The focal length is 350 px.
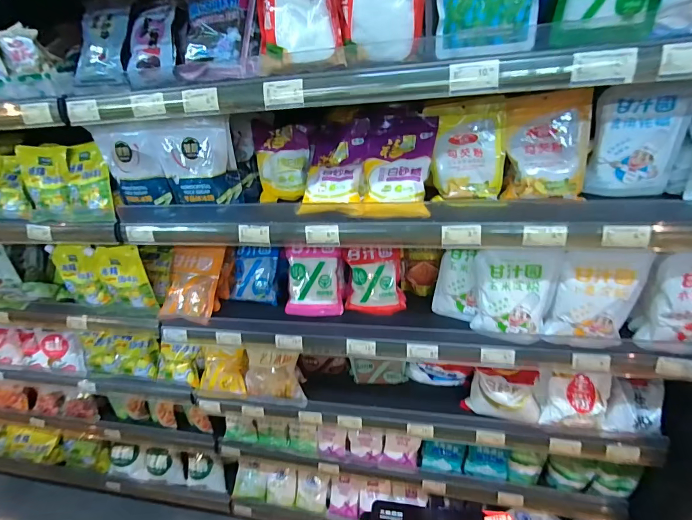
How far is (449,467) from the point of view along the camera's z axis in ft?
3.525

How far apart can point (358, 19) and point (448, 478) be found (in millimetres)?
1236

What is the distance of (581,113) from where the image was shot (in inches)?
24.09

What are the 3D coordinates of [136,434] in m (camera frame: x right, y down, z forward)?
(-0.812, 0.674, 1.362)

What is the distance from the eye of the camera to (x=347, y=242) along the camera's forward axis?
87.3 centimetres

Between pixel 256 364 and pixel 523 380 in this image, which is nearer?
pixel 523 380

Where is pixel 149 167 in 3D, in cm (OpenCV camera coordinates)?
(-40.8, -19.2, 73.1)

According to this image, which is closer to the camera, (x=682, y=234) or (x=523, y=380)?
(x=682, y=234)

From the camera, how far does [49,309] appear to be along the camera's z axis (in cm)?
110.3

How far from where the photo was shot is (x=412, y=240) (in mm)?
833

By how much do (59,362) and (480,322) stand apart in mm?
1347

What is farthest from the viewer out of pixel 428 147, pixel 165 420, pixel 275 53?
pixel 165 420

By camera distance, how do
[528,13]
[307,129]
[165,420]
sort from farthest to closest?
[165,420] > [307,129] > [528,13]

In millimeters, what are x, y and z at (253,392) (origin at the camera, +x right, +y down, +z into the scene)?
(-269, 384, 1021)

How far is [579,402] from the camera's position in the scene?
83.2 centimetres

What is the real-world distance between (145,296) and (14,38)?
58.1 cm

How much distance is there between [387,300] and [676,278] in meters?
0.542

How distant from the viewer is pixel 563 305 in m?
0.693

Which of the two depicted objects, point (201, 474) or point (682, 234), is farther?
point (201, 474)

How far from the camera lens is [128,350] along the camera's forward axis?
1.108 metres

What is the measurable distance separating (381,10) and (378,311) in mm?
602

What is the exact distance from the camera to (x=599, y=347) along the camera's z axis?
0.708 meters

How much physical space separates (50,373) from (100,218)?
0.801 m
